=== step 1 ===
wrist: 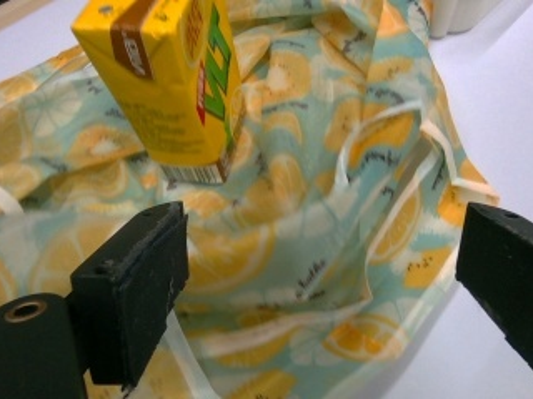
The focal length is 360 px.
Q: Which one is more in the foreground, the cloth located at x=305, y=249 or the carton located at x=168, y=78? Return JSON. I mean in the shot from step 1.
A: {"answer": "cloth"}
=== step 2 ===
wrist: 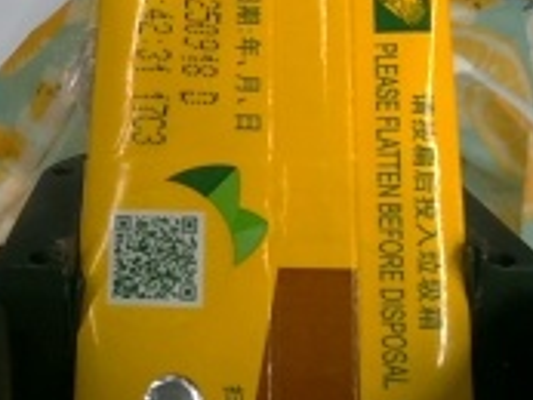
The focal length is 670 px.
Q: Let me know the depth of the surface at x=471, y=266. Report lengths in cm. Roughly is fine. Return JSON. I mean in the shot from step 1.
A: {"answer_cm": 9}
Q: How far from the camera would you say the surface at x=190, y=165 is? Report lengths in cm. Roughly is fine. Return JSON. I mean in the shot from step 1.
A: {"answer_cm": 21}
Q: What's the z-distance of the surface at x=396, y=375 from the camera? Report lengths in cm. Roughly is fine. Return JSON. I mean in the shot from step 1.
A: {"answer_cm": 16}
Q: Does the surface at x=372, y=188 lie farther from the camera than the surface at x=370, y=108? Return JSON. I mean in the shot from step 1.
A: {"answer": false}
